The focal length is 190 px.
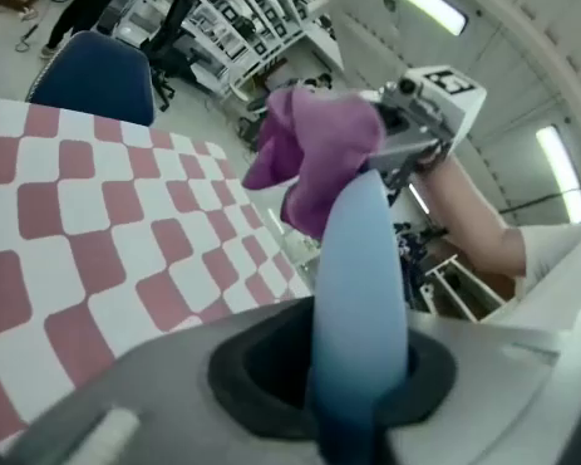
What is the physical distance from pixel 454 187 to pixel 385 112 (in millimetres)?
162

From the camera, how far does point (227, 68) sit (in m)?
2.590

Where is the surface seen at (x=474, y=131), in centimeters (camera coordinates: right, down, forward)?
(275.0, -146.4, 180.0)

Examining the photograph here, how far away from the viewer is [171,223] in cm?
36.5

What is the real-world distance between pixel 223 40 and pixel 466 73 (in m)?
3.532

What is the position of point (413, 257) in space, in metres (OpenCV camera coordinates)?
(1.420, 0.323, 1.954)

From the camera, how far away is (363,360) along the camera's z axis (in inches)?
2.76

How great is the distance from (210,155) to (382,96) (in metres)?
0.548

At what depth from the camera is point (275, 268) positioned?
0.564 m

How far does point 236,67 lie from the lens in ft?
8.582

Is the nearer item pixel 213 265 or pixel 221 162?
pixel 213 265

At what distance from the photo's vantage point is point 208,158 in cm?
55.0

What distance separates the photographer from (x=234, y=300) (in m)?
0.406

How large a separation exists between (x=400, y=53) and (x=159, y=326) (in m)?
4.034

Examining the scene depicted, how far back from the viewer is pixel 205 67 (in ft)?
7.753

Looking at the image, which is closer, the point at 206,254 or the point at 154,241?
the point at 154,241

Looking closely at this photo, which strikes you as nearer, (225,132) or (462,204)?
(462,204)

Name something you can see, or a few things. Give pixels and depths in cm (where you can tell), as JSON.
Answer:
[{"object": "plate", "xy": [357, 290], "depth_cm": 8.0}, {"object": "cloth", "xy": [313, 155]}]
